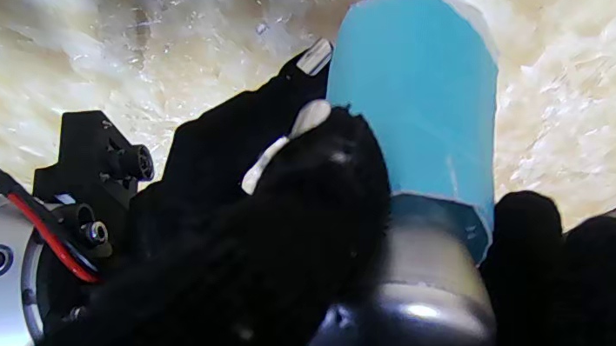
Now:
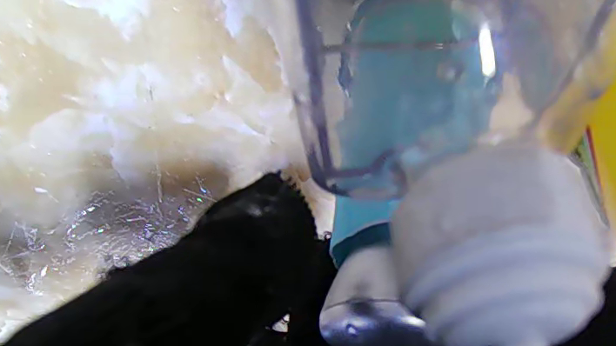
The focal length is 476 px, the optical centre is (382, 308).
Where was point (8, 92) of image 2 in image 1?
out of view
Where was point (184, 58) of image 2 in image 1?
out of view
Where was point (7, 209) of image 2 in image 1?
out of view
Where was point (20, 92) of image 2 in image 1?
out of view
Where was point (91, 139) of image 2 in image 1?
out of view
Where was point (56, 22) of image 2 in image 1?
out of view
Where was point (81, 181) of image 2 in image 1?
out of view
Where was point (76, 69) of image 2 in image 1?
out of view
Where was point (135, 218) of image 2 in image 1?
[255, 3]
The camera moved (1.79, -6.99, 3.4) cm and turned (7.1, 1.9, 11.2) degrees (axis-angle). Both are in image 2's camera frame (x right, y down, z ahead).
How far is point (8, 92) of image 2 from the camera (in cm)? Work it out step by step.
Match in image 1: out of view, so can't triangulate
Estimated depth: about 15.9 cm
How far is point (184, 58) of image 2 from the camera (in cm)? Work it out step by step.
Match in image 1: out of view, so can't triangulate
Estimated depth: about 15.9 cm
